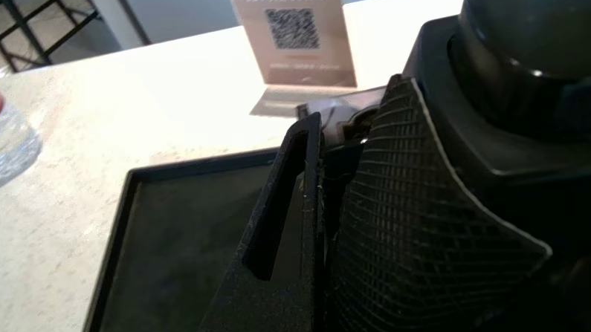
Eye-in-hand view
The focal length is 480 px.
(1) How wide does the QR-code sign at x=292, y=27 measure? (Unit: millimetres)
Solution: ~43 millimetres.
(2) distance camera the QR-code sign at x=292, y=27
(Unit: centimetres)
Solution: ~43.3 centimetres.
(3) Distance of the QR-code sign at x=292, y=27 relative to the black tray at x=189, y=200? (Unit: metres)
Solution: ~0.181 metres.
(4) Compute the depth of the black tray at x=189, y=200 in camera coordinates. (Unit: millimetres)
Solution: ~431 millimetres.
